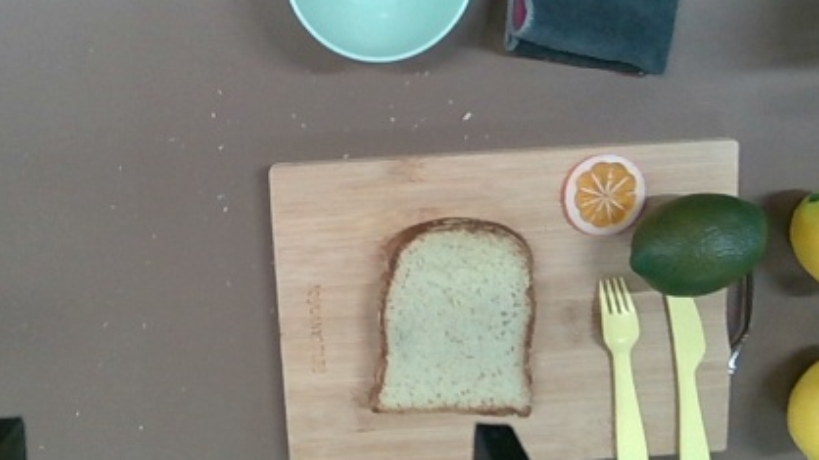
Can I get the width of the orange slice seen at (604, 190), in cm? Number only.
5.7
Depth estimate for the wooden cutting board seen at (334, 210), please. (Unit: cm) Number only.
53.6
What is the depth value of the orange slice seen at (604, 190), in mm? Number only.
526
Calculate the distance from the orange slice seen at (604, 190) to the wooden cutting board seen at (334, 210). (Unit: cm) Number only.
18.9
